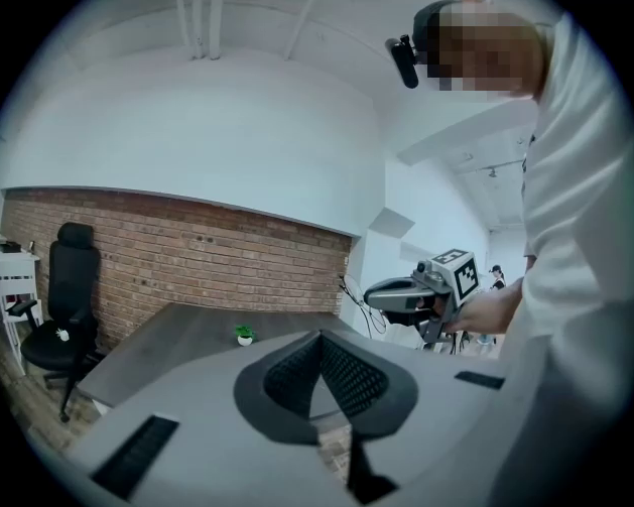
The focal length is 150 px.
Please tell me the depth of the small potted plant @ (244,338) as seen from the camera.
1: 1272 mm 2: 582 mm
2
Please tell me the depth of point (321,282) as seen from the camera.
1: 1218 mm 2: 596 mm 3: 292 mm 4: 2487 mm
1
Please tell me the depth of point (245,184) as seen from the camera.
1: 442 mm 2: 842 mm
2
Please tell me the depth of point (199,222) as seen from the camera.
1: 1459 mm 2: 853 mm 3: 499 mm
2
